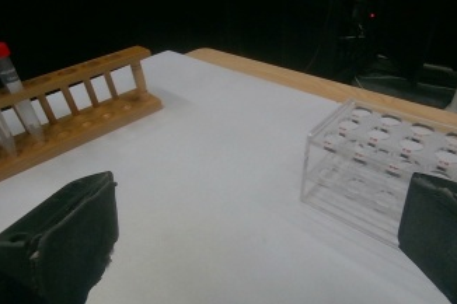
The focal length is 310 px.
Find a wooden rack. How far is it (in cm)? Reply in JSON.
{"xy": [70, 129], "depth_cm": 39.5}
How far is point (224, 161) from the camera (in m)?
0.34
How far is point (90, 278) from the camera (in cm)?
7.3
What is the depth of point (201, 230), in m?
0.27
